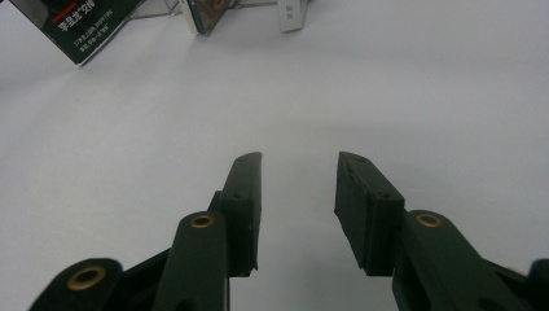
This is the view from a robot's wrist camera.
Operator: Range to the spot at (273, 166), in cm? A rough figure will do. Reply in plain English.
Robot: The depth of the spot at (273, 166) is 16 cm.
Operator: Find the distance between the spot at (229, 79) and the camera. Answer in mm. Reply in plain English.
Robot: The spot at (229, 79) lies at roughly 219 mm from the camera.
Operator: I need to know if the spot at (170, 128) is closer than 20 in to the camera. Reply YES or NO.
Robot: YES
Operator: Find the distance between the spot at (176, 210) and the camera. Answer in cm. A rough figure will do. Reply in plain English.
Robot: The depth of the spot at (176, 210) is 16 cm.
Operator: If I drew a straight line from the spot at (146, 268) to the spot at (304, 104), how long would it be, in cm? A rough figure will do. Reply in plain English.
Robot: Taking depth into account, the spot at (146, 268) and the spot at (304, 104) are 14 cm apart.
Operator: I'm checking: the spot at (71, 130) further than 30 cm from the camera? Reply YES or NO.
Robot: NO
